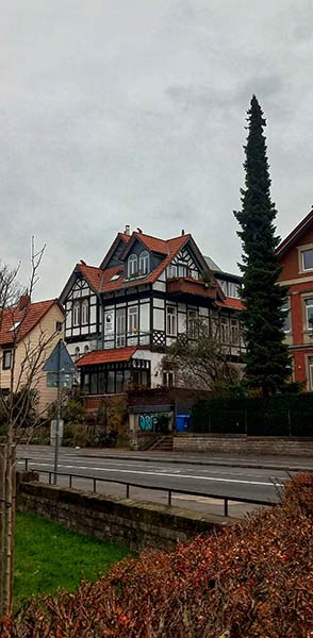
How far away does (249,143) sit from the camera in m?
35.5

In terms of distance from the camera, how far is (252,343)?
106ft

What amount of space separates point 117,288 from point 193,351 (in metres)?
9.47

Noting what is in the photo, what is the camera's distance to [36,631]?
2467 millimetres

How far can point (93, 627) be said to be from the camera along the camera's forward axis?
2500mm

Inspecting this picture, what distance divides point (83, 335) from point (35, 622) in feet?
151

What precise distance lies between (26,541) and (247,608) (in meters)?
8.25

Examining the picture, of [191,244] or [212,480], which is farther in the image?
[191,244]

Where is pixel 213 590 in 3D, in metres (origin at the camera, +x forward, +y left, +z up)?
(3.22, -0.30, -1.46)

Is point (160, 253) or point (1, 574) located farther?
point (160, 253)

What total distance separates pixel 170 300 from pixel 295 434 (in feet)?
59.8

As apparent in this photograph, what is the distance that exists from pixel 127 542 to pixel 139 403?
2902 cm

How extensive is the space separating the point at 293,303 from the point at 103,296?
52.5 ft

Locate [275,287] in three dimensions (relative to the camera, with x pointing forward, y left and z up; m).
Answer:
(33.19, -6.54, 1.73)

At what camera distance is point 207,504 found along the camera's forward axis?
477 inches

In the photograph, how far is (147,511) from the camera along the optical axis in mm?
8711

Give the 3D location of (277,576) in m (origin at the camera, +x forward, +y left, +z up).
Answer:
(3.55, -0.71, -1.52)

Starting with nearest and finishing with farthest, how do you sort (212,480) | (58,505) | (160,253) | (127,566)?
(127,566) → (58,505) → (212,480) → (160,253)

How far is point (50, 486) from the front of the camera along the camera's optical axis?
12.5m

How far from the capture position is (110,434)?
38312mm

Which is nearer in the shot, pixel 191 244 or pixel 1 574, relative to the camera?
pixel 1 574

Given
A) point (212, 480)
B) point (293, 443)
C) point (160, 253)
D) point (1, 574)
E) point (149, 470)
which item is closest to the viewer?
point (1, 574)

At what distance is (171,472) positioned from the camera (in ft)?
66.5
